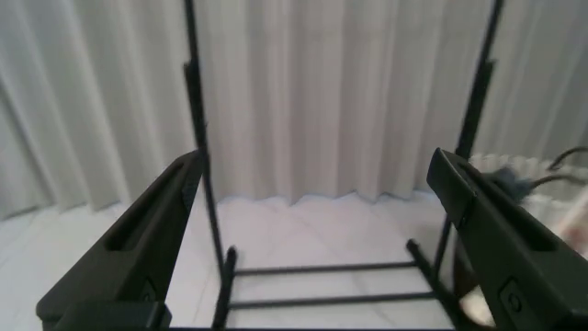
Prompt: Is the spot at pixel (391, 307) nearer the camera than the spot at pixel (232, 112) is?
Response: Yes.

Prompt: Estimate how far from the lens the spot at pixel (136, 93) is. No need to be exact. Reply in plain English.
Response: The distance from the camera to the spot at pixel (136, 93) is 128 cm.

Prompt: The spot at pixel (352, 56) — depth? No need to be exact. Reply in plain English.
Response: The estimated depth of the spot at pixel (352, 56) from the camera is 128 cm.

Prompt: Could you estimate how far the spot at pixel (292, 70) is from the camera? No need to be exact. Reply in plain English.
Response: From where the picture was taken, the spot at pixel (292, 70) is about 127 cm away.

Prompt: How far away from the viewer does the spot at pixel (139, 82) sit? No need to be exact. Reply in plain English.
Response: Measured from the camera, the spot at pixel (139, 82) is 125 cm away.

